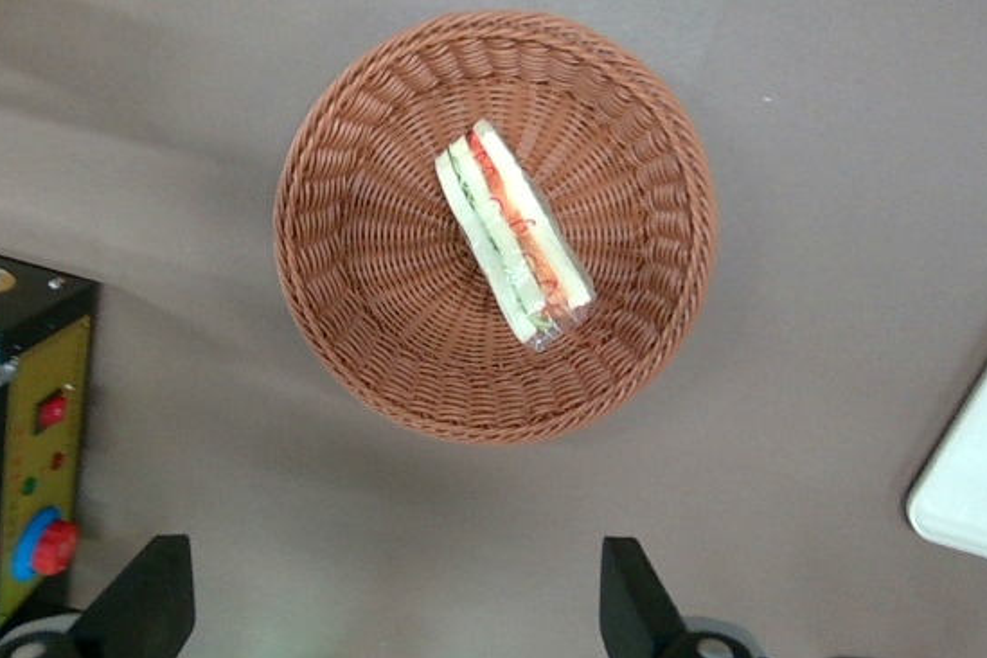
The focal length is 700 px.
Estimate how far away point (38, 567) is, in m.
0.547
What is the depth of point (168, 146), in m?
0.510
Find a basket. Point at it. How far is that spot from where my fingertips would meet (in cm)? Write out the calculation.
Where the fingertips would meet: pixel (402, 547), depth ≈ 16.3 cm
Basket: pixel (383, 283), depth ≈ 52.4 cm
Forward = object depth - fingertip depth = 52.4 - 16.3 = 36.1 cm
Right of the fingertips ≈ -4.1 cm
Down from the fingertips ≈ -8.3 cm
Straight-line distance = √(forward² + right² + down²) = √(36.1² + (-4.1)² + (-8.3)²) = 37.3 cm
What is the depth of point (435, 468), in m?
0.587
